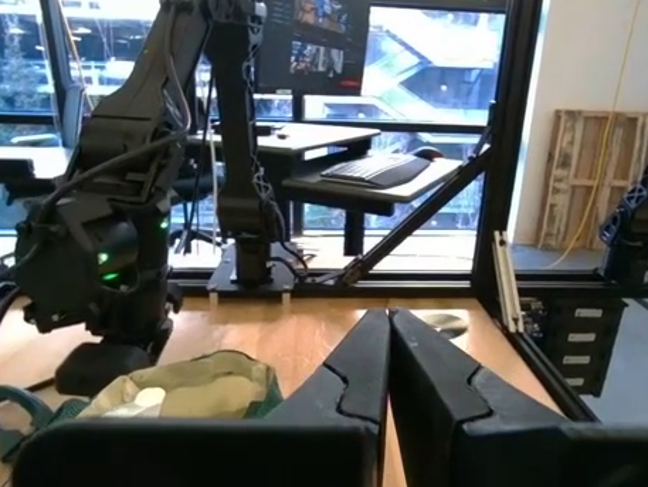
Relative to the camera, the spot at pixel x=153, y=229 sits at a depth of 386 millimeters.
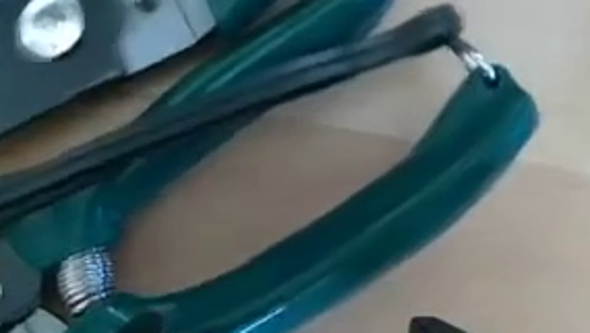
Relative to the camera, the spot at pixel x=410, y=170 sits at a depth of 117 millimeters.
